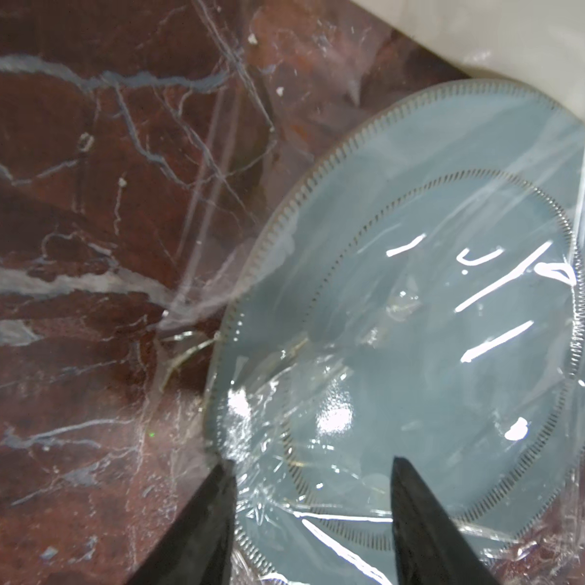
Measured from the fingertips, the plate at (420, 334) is 7 centimetres away.
